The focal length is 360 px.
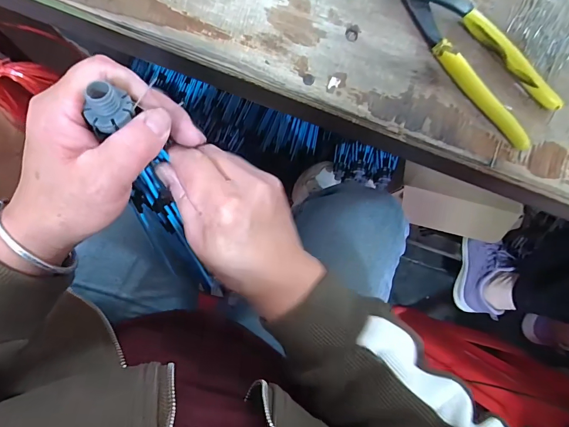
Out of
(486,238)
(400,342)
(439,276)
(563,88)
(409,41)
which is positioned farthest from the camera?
(439,276)

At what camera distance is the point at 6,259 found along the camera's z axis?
190mm

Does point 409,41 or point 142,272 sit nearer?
point 409,41

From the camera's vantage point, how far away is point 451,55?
0.282m

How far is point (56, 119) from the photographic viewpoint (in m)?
0.167

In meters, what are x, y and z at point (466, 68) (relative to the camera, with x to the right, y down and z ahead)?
(0.136, -0.110, 0.279)

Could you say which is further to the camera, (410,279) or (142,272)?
(410,279)

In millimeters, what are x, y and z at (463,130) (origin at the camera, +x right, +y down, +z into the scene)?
(141, -67, 295)

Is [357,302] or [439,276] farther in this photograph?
[439,276]

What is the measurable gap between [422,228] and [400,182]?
0.735ft

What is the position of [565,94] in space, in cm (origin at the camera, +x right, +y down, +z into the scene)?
(23.6, -10.1, 32.0)

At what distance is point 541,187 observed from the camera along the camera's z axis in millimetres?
315

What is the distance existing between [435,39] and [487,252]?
2.674 feet

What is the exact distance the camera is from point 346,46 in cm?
27.7

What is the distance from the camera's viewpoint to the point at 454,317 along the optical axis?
3.999 feet

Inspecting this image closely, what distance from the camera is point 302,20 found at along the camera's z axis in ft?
0.886

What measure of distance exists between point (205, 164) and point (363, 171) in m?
0.621

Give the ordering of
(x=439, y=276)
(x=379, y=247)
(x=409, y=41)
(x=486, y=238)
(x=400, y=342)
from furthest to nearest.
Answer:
(x=439, y=276)
(x=486, y=238)
(x=379, y=247)
(x=409, y=41)
(x=400, y=342)

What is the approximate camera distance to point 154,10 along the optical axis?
24.4 centimetres

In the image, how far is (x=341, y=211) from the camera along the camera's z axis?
42.7 cm

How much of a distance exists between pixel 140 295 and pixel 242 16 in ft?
0.917

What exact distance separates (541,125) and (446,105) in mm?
90

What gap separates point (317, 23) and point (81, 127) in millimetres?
191
